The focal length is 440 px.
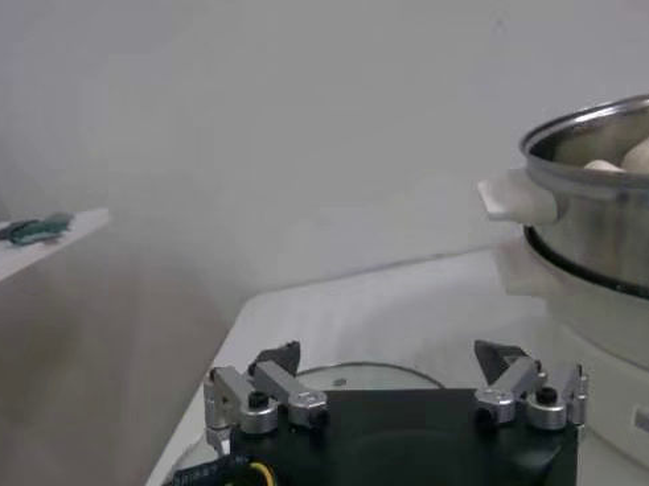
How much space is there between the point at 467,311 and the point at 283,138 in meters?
0.360

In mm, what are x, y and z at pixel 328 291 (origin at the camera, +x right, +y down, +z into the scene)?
(7, 76, 686)

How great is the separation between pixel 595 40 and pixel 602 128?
25.7cm

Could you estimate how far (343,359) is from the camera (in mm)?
507

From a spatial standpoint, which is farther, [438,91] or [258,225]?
[258,225]

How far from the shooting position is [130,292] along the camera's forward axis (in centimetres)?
77.0

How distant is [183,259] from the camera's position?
0.740 metres

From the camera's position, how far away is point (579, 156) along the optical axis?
1.268 feet

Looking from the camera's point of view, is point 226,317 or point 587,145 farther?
point 226,317

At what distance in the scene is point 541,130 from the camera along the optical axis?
0.376 metres

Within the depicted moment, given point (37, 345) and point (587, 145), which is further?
point (37, 345)

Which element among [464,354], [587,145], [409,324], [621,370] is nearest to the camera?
[621,370]

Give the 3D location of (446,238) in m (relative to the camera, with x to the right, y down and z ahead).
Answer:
(0.196, -0.007, 0.685)

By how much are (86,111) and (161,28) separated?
169mm

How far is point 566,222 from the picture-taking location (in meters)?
0.271

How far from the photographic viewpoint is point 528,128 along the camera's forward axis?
0.611 metres

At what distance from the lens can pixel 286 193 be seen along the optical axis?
2.240ft

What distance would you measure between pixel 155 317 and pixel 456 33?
66.2 cm

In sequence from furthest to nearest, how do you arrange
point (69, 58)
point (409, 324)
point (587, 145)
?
point (69, 58) > point (409, 324) > point (587, 145)

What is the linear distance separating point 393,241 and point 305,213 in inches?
5.75

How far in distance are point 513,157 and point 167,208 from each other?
0.541 metres

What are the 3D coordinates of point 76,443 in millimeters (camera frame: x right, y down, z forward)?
(-493, 399, 906)

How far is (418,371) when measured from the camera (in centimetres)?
43.8
